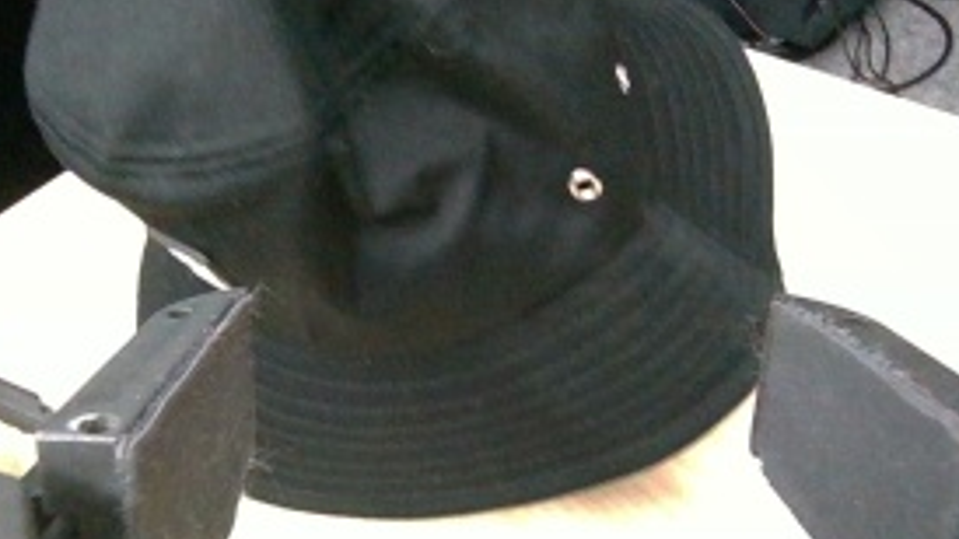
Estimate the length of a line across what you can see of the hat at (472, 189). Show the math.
Real span ≈ 21.0 cm
Edge pixels: (103, 189), (768, 189)
Apparent span = 768 - 103 = 665 px
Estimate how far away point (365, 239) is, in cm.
20.5
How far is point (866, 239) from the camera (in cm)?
35.9
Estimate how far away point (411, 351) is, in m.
0.24
